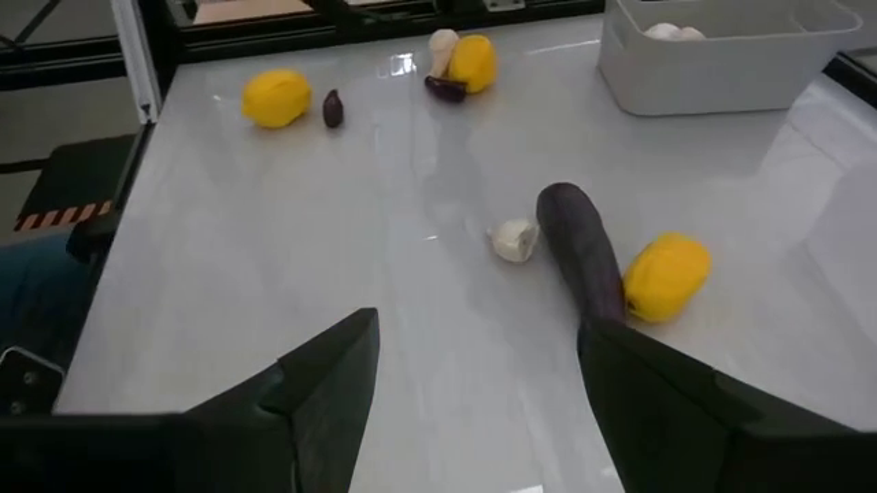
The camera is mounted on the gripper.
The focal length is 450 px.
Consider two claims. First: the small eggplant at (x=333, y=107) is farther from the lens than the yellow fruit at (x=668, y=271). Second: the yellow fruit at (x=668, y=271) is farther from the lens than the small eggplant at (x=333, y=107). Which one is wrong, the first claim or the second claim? The second claim
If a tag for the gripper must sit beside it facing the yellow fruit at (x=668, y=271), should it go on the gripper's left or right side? Right
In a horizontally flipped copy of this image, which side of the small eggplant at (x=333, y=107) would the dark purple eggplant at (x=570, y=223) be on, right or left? Left
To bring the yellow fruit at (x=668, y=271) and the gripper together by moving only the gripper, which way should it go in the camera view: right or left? Right
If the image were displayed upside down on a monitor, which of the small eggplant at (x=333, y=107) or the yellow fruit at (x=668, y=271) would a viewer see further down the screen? The small eggplant
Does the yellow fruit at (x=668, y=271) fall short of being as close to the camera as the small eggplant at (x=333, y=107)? No
